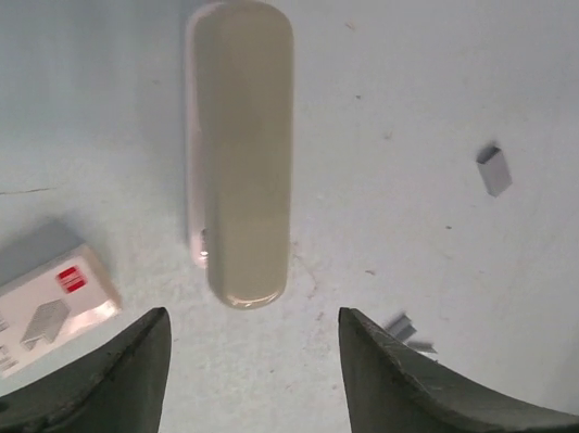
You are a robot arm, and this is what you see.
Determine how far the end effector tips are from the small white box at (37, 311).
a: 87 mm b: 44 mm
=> a
